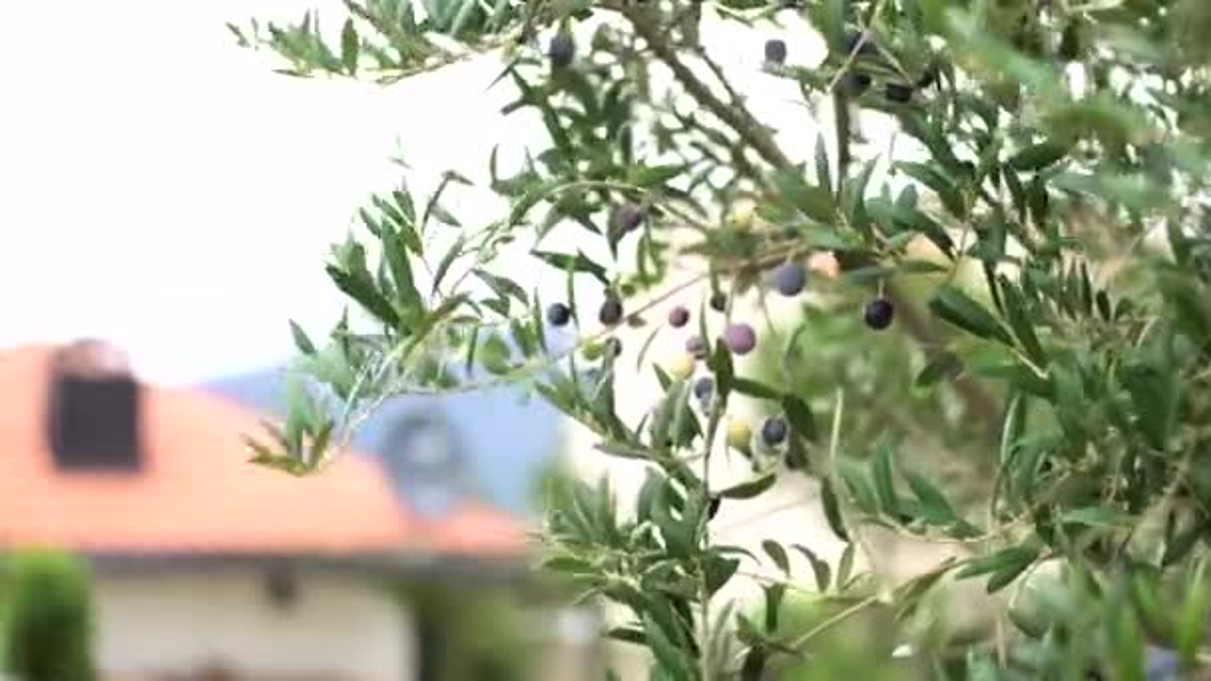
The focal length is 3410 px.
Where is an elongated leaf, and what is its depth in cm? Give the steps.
Position in the image: (1020, 321)
Endpoints: (1002, 275), (1040, 363)
Size in the image = √((1040 - 1002)² + (363 - 275)²) = 96 px
Actual size ≈ 5.2 cm
Distance = focal length · actual size / size in the image = 3410 · 5.2 / 96 = 184.7 cm
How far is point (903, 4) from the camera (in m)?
1.91
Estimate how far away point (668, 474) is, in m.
1.94
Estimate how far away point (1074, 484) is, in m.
1.87
